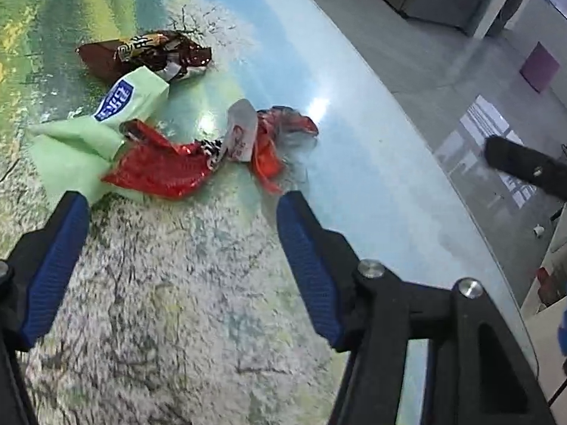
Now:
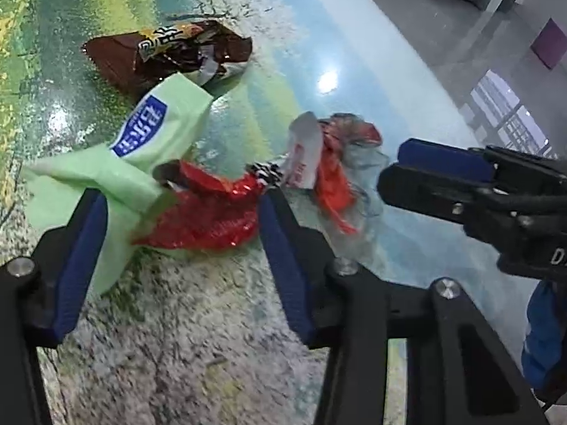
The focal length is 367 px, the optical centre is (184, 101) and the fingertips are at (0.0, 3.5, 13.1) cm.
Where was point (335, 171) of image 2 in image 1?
[266, 146]
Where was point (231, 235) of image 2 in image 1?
[178, 187]
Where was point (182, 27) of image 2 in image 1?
[153, 36]
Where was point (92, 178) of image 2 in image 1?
[77, 134]
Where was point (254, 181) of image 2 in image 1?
[199, 149]
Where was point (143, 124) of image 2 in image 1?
[116, 101]
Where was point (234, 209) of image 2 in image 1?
[181, 166]
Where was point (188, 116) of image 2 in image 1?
[148, 95]
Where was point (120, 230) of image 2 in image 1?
[94, 170]
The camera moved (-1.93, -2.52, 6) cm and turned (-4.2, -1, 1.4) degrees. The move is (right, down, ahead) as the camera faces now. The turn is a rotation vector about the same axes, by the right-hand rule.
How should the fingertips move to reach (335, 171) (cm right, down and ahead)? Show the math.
Same point in image 1: (266, 146)
Lens distortion: too large to triangulate
Depth ≈ 17.6 cm
Right of the camera ≈ 7.8 cm
Down from the camera ≈ 3.6 cm
Offset = (right, down, depth) - fingertips = (7.8, 3.6, 17.6) - (0.0, 3.5, 13.1) = (7.8, 0.1, 4.5) cm
Is that point where the fingertips would close? no
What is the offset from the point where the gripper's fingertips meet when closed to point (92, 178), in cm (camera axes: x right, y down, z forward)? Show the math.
Same point in image 1: (77, 134)
Lens distortion: small
Without the rotation = (77, 134) rotated by (4.2, 1, -1.4) degrees = (85, 109)
Disparity in y = 109 - 178 = -69 px
Pixels from centre = 109 - 101 = 8 px
Depth = (focal length · move down - pixels from centre · move ahead) / disparity = (367 · (-2.52) - 8 · 6) / (-69) = (-924.84 - 48) / (-69) = -972.84 / (-69) = 14.1 cm
Right of the camera ≈ -3.6 cm
Down from the camera ≈ 3.1 cm
Offset = (right, down, depth) - fingertips = (-3.6, 3.1, 14.1) - (0.0, 3.5, 13.1) = (-3.6, -0.4, 1.0) cm
Is that point where the fingertips would close? maybe
